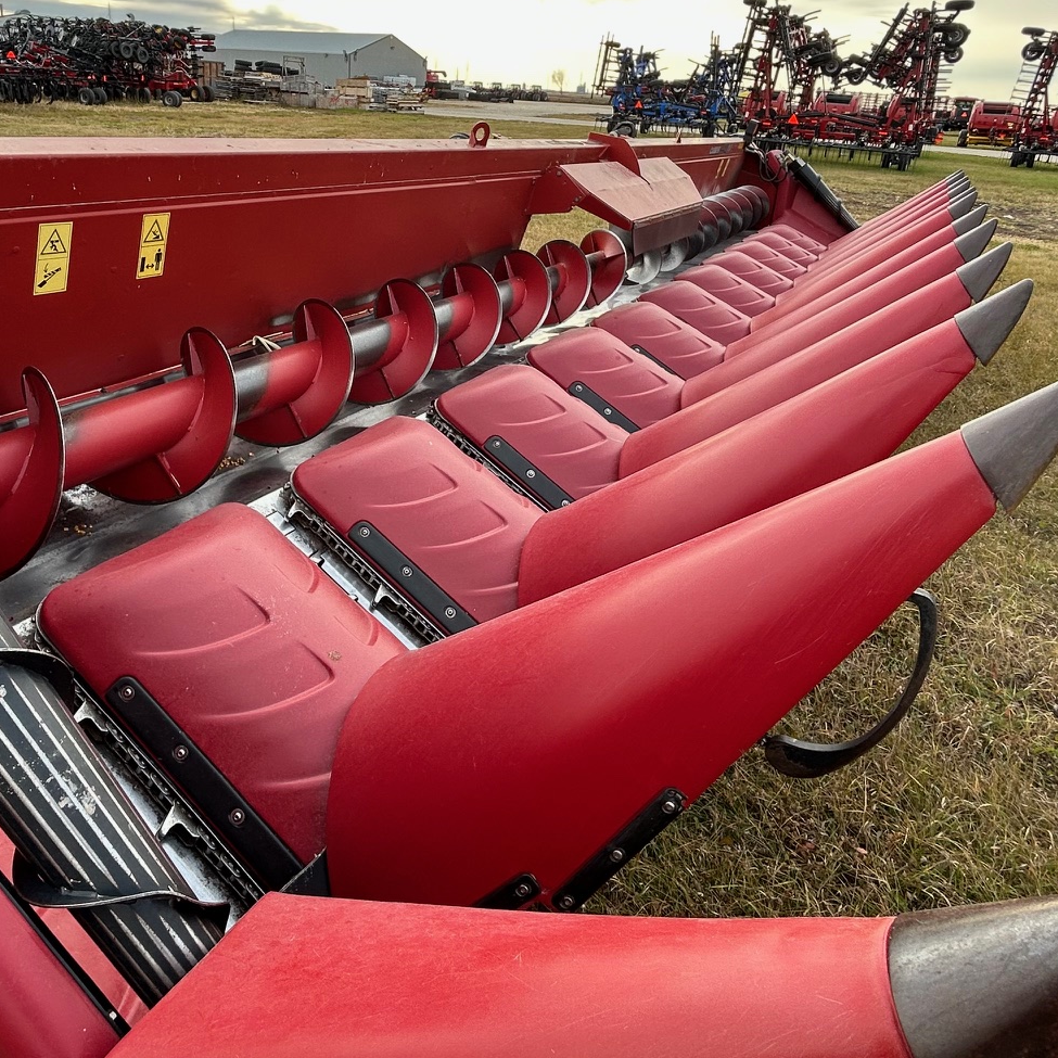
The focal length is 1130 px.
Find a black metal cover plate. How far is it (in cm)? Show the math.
Position in the image: (203, 782)
Endpoints: (113, 685), (290, 881)
Apparent size = √((290 - 113)² + (881 - 685)²) = 264 px
Real size ≈ 36.9 cm
Distance = focal length · real size / apparent size = 1130 · 36.9 / 264 = 157.9 cm
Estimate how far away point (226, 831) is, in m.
1.55
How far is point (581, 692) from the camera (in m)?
1.22
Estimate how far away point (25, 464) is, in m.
2.10
